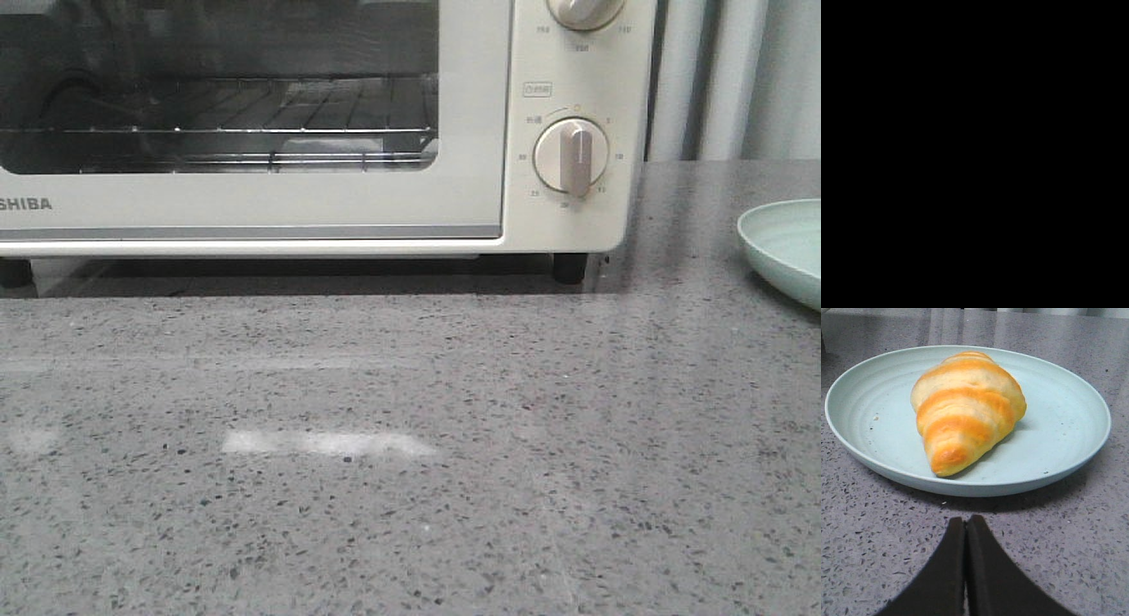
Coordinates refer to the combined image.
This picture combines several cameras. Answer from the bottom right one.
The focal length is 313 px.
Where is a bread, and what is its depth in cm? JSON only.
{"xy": [965, 411], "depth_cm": 19.6}
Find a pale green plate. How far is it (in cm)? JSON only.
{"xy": [1062, 445], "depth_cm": 22.9}
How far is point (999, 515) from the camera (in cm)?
17.8
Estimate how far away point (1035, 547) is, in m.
0.16
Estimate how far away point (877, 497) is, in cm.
18.4
